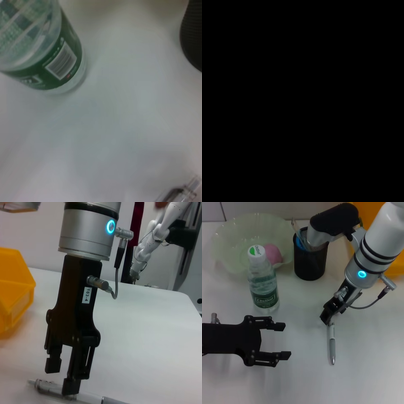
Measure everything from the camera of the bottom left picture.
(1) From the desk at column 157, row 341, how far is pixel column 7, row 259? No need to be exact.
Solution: 31 cm
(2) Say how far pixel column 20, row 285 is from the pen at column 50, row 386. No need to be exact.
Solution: 23 cm
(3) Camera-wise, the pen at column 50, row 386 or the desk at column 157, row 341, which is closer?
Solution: the pen
